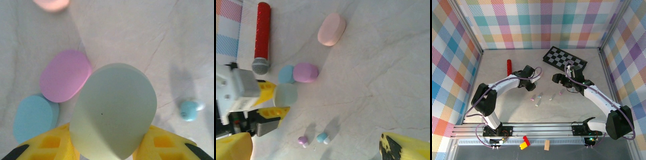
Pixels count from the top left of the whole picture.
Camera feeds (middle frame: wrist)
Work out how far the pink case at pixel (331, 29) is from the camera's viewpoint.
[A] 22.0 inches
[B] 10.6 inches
[B]
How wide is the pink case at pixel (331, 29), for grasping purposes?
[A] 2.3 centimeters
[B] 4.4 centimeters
[B]
